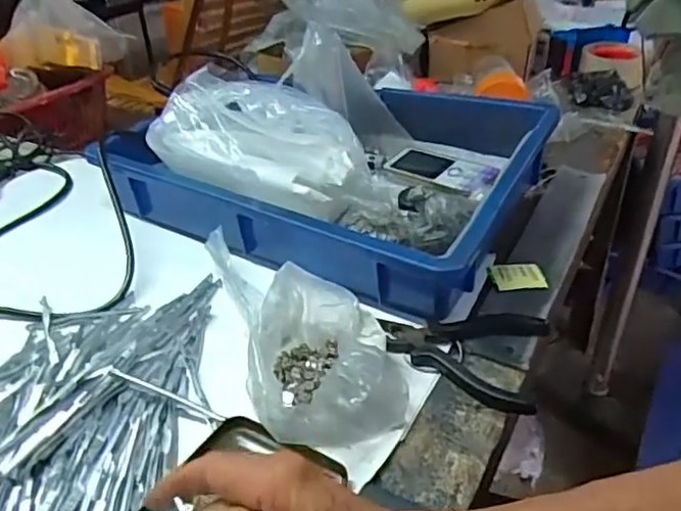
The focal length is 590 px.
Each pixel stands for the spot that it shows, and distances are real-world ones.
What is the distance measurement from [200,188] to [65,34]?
2.417 ft

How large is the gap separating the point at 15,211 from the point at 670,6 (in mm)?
827

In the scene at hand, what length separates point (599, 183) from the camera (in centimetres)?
66.4

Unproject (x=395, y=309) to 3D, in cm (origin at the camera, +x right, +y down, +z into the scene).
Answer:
(4.7, 4.6, 50.9)

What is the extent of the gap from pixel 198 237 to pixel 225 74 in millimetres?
169

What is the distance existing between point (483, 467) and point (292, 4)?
91.6 cm

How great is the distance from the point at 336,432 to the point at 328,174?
0.904 ft

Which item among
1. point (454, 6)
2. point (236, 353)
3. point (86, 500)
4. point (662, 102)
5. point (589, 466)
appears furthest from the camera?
point (589, 466)

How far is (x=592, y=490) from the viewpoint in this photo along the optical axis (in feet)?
1.06

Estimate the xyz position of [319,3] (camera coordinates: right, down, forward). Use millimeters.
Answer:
(-38, -447, 1034)

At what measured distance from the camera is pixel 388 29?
0.93 metres

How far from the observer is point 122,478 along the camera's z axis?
0.37m

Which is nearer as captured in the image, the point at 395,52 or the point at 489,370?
the point at 489,370

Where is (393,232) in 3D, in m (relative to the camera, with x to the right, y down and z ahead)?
(0.049, -0.021, 0.541)

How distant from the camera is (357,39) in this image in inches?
38.06

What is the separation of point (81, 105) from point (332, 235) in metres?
0.90

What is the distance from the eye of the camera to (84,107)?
117.4 cm

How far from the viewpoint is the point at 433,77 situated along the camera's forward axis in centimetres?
97.5

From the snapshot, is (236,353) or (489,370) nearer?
(489,370)

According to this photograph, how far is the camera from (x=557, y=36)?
3.017 ft

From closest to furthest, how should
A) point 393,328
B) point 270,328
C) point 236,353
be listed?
point 270,328 → point 393,328 → point 236,353

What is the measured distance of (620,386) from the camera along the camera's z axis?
1.23 metres

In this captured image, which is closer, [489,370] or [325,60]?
[489,370]
